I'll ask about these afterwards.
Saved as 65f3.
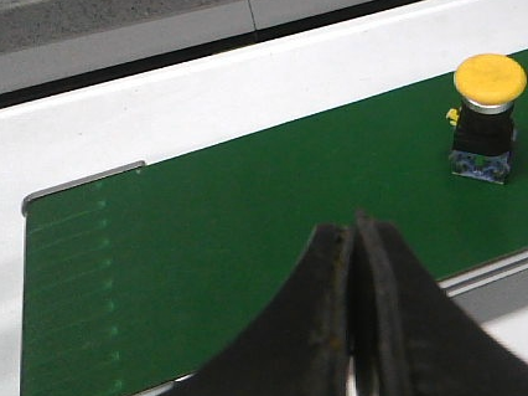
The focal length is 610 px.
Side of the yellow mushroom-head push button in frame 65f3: right.
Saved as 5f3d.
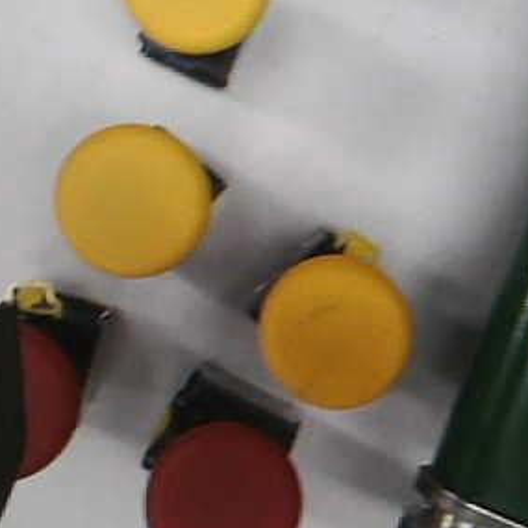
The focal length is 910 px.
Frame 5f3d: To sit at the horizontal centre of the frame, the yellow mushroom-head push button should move right.
